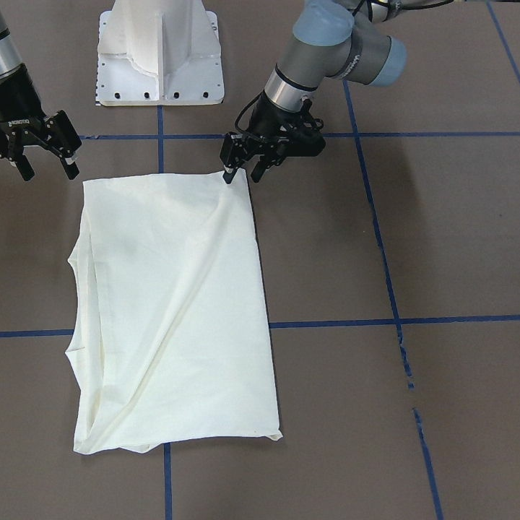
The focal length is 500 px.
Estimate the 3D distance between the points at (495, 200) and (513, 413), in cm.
40.8
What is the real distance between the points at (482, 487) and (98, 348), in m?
0.624
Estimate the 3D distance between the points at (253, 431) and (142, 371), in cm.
19.3
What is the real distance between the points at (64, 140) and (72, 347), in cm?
32.6
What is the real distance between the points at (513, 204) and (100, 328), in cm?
81.7
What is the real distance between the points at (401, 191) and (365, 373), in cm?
37.5
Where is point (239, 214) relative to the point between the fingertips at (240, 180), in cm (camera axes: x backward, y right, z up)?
3.6, -0.4, -6.9
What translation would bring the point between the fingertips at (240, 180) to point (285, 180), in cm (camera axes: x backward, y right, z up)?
-2.7, 9.1, 0.5
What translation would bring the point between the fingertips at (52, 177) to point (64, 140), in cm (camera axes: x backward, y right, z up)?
7.9, 4.1, 3.9
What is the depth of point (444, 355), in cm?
84.2
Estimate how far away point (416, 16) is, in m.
1.184
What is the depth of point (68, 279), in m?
0.865
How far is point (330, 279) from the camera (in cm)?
88.7
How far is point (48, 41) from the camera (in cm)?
109.6
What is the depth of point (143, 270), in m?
0.874
